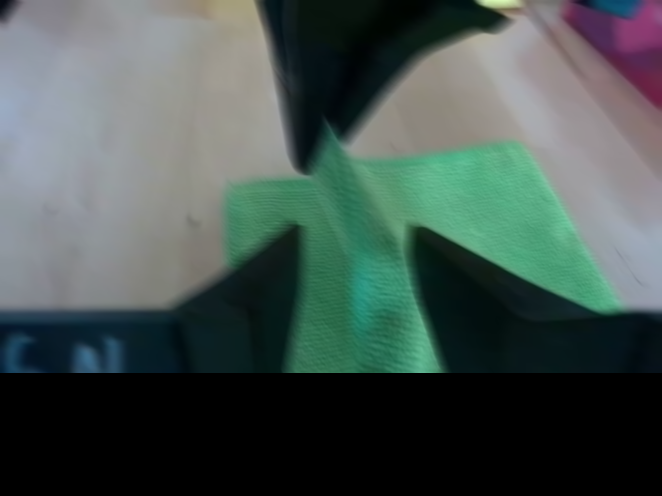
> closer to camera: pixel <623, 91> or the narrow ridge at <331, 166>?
The narrow ridge at <331, 166>
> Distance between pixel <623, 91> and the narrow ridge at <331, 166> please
34.0 centimeters
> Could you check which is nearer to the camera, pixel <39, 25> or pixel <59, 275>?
Pixel <59, 275>
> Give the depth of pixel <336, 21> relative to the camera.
9.0 centimeters
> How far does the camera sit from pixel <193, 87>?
22.7 centimeters
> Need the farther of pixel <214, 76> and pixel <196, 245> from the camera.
Pixel <214, 76>
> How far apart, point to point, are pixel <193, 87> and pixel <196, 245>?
11.7 centimeters
